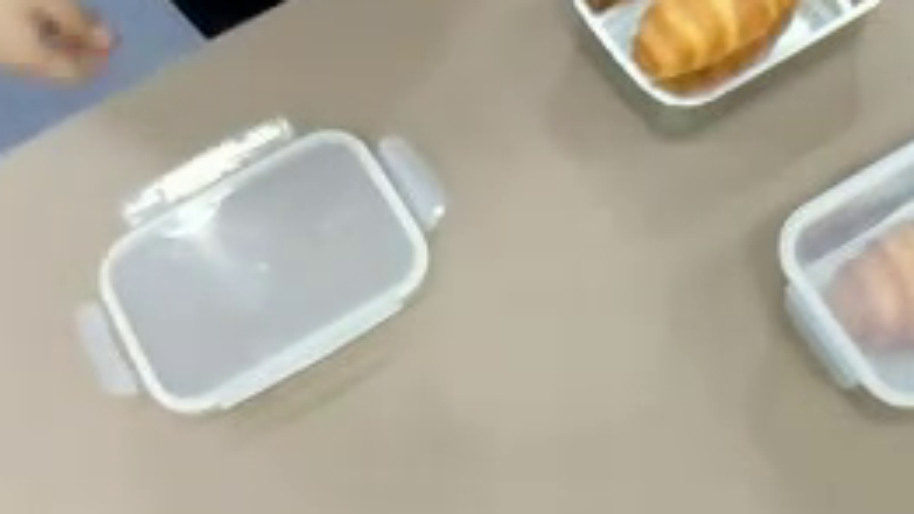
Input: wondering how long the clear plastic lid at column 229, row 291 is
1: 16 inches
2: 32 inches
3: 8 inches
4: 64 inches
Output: 3
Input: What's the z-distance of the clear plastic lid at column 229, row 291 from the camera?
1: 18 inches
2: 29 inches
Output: 2
